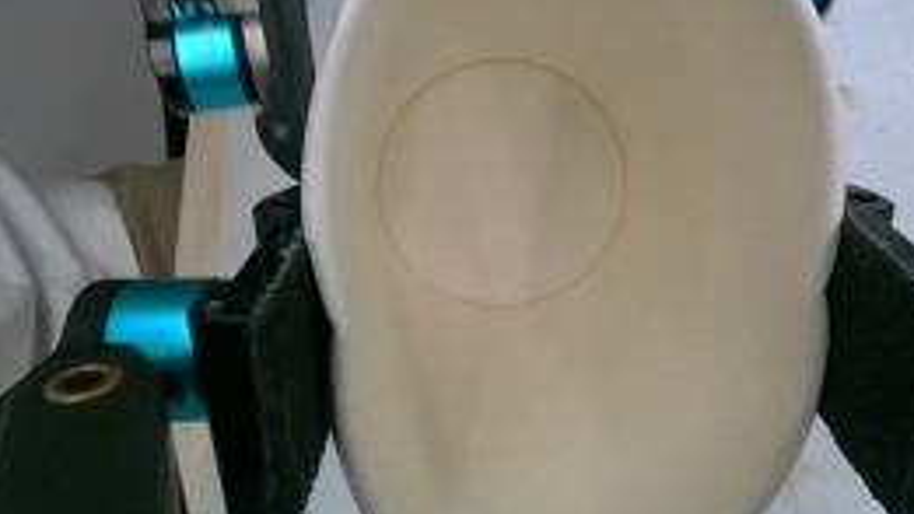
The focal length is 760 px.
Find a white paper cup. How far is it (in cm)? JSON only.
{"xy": [569, 236], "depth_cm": 13.4}
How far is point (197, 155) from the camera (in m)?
0.240
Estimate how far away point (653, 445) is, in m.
0.104
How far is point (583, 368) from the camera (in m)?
0.118
